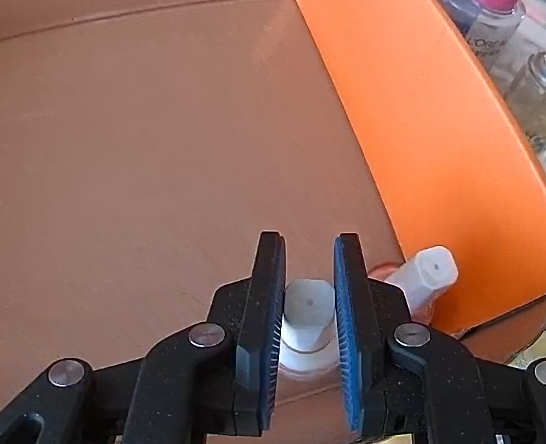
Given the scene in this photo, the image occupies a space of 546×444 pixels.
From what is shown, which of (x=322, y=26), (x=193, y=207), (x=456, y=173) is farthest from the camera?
(x=322, y=26)

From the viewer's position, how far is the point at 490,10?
16.3 cm

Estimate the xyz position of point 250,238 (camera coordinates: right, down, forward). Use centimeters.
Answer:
(-1.0, 0.8, 20.9)

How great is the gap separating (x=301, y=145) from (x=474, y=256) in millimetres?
107

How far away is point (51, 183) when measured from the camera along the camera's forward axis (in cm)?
20.7

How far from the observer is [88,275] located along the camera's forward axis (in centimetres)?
19.2

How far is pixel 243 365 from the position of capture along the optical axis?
3.20 inches

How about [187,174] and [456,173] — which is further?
[187,174]

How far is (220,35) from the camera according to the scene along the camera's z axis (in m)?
0.25

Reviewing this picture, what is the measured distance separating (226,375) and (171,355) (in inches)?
0.42

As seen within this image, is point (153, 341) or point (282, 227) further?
point (282, 227)

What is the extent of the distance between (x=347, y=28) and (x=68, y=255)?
17.7 cm

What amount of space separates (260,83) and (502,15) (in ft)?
0.44

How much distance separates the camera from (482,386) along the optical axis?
0.07m

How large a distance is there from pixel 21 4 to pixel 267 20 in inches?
6.14

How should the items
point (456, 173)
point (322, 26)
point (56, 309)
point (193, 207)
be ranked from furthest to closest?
point (322, 26)
point (193, 207)
point (56, 309)
point (456, 173)

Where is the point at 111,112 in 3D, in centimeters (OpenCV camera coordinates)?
(-8.7, -5.5, 22.6)

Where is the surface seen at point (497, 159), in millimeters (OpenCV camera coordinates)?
(76, -19, 141)

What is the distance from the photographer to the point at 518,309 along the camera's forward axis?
0.464ft

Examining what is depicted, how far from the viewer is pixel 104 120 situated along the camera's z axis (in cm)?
22.4

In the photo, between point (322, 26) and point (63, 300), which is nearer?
point (63, 300)

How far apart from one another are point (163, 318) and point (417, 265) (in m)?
0.11

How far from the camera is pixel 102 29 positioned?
24.6cm
